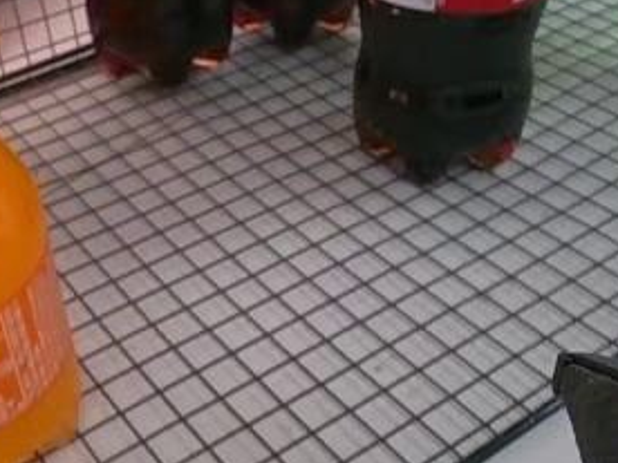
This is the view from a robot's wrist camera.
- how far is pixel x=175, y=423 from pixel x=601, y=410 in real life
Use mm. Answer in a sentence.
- In the real scene, pixel x=601, y=410 and pixel x=175, y=423 are separated by 159mm, point to point.
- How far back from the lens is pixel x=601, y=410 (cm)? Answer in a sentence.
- The camera sees pixel x=601, y=410 at a depth of 9.8cm.
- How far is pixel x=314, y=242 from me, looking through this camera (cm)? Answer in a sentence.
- Pixel x=314, y=242 is at a depth of 30.0cm.
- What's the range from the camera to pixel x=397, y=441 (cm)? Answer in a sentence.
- In this image, the depth of pixel x=397, y=441 is roughly 23.5cm.
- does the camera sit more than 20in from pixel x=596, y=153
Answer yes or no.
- No.
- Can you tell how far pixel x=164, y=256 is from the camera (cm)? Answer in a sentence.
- Relative to the camera, pixel x=164, y=256 sits at a depth of 29.4cm.
